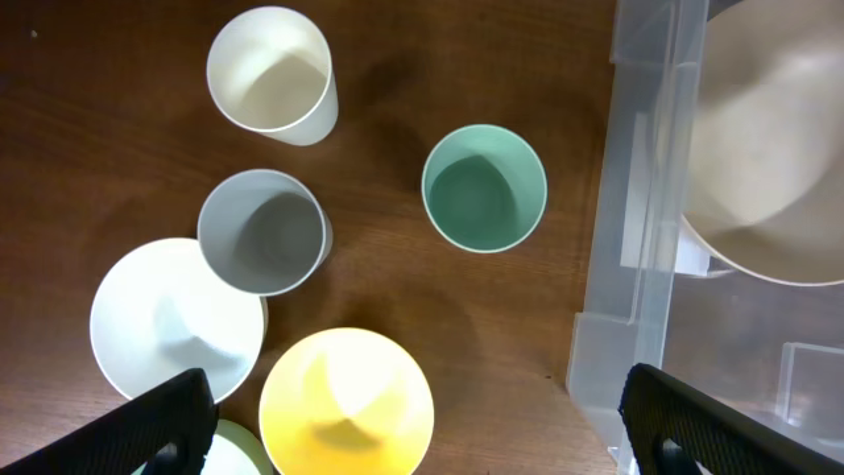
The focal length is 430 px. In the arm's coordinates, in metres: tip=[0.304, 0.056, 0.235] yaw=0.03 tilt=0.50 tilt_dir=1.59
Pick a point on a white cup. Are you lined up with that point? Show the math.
White cup: at (268, 67)
Going straight down, the gripper lands at: (420, 296)
Gap right in the picture: about -0.114 m
Gap up in the picture: about 0.169 m
Picture right, in the arm's axes = (cos(yaw), sin(yaw)) = (cos(0.03), sin(0.03)) = (1.000, 0.030)
Picture up, in the arm's axes = (-sin(yaw), cos(yaw)) = (-0.030, 1.000)
Move = gap right * picture right + gap up * picture up = -0.114 * (1.000, 0.030) + 0.169 * (-0.030, 1.000) = (-0.119, 0.166) m
Target = tip + move = (0.304, 0.056) + (-0.119, 0.166) = (0.185, 0.222) m
Distance to move = sqrt((-0.119)^2 + 0.166^2) = 0.204 m
Lined up (within 0.02 m)? 0.204 >= 0.02, so no
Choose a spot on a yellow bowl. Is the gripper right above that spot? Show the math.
Yellow bowl: at (347, 401)
Going straight down, the gripper lands at: (420, 296)
Gap right in the picture: about -0.057 m
Gap up in the picture: about -0.083 m
Picture right, in the arm's axes = (cos(yaw), sin(yaw)) = (cos(0.03), sin(0.03)) = (1.000, 0.030)
Picture up, in the arm's axes = (-sin(yaw), cos(yaw)) = (-0.030, 1.000)
Move = gap right * picture right + gap up * picture up = -0.057 * (1.000, 0.030) + (-0.083) * (-0.030, 1.000) = (-0.055, -0.085) m
Target = tip + move = (0.304, 0.056) + (-0.055, -0.085) = (0.249, -0.029) m
Distance to move = sqrt((-0.055)^2 + (-0.085)^2) = 0.101 m
Lined up (within 0.02 m)? 0.101 >= 0.02, so no
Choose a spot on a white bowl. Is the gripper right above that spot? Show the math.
White bowl: at (177, 322)
Going straight down, the gripper lands at: (420, 296)
Gap right in the picture: about -0.191 m
Gap up in the picture: about -0.022 m
Picture right, in the arm's axes = (cos(yaw), sin(yaw)) = (cos(0.03), sin(0.03)) = (1.000, 0.030)
Picture up, in the arm's axes = (-sin(yaw), cos(yaw)) = (-0.030, 1.000)
Move = gap right * picture right + gap up * picture up = -0.191 * (1.000, 0.030) + (-0.022) * (-0.030, 1.000) = (-0.190, -0.028) m
Target = tip + move = (0.304, 0.056) + (-0.190, -0.028) = (0.114, 0.028) m
Distance to move = sqrt((-0.190)^2 + (-0.028)^2) = 0.192 m
Lined up (within 0.02 m)? 0.192 >= 0.02, so no
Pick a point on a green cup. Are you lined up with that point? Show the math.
Green cup: at (484, 185)
Going straight down, the gripper lands at: (420, 296)
Gap right in the picture: about 0.050 m
Gap up in the picture: about 0.088 m
Picture right, in the arm's axes = (cos(yaw), sin(yaw)) = (cos(0.03), sin(0.03)) = (1.000, 0.030)
Picture up, in the arm's axes = (-sin(yaw), cos(yaw)) = (-0.030, 1.000)
Move = gap right * picture right + gap up * picture up = 0.050 * (1.000, 0.030) + 0.088 * (-0.030, 1.000) = (0.047, 0.089) m
Target = tip + move = (0.304, 0.056) + (0.047, 0.089) = (0.351, 0.145) m
Distance to move = sqrt(0.047^2 + 0.089^2) = 0.101 m
Lined up (within 0.02 m)? 0.101 >= 0.02, so no
